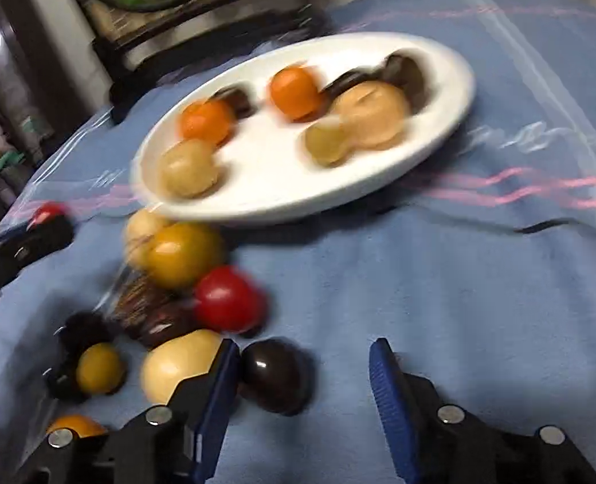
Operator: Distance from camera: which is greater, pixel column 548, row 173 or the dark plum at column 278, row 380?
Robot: pixel column 548, row 173
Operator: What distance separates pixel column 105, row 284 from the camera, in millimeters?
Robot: about 223 millimeters
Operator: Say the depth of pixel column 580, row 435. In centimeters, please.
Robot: about 7.5 centimeters
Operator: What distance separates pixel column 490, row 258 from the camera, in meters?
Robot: about 0.136 meters
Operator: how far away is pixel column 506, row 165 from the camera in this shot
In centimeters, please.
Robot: about 16.4 centimeters
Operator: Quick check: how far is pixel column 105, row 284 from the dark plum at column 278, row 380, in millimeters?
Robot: about 169 millimeters
